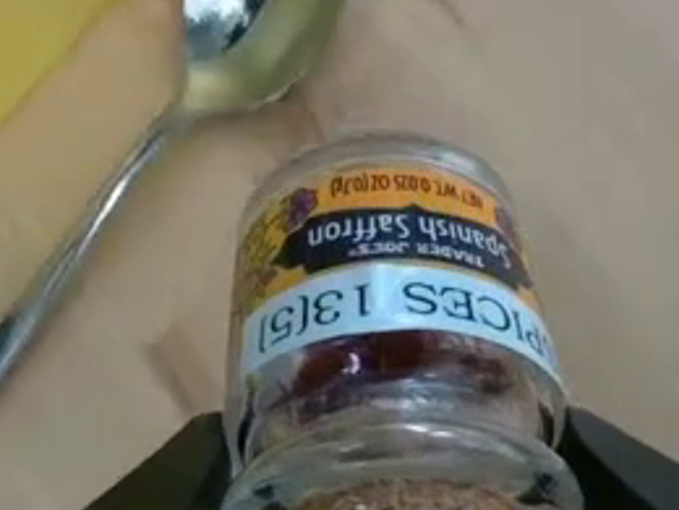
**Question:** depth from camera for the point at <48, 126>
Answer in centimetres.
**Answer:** Its depth is about 21.6 centimetres.

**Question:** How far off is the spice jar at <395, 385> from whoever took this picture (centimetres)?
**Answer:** It's about 8.7 centimetres away.

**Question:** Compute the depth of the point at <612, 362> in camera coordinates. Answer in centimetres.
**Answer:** That's 16.0 centimetres.

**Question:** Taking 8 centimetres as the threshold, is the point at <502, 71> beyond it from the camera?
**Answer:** yes

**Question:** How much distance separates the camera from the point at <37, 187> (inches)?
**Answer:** It's 8.4 inches away.

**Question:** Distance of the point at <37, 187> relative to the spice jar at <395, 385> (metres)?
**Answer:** Around 0.152 metres.

